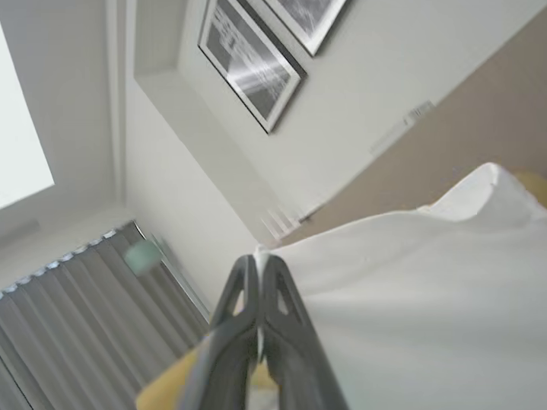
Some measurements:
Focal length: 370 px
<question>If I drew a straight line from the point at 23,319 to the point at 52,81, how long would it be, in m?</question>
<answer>Around 2.095 m.</answer>
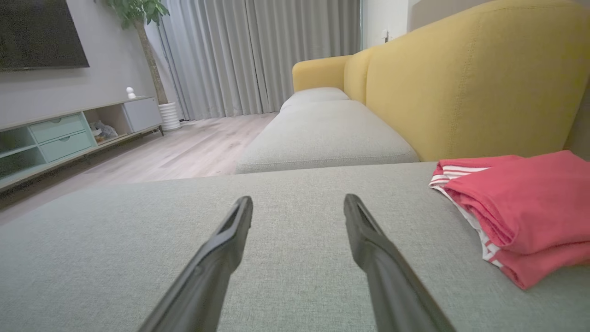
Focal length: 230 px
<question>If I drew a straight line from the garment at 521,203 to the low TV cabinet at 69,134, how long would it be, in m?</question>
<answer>Around 2.598 m.</answer>
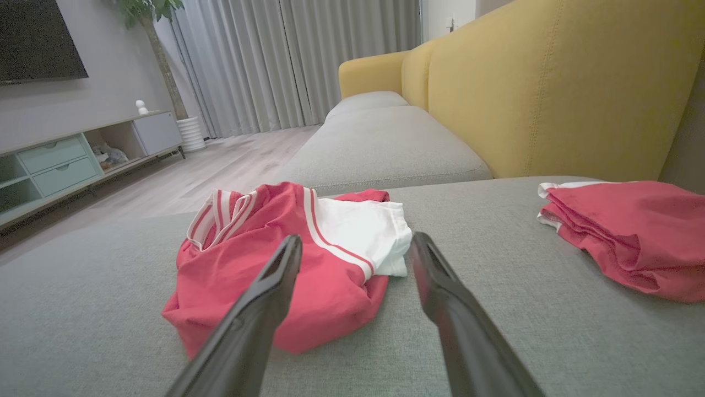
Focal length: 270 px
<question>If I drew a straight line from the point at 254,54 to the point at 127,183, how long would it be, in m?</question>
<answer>Around 2.102 m.</answer>
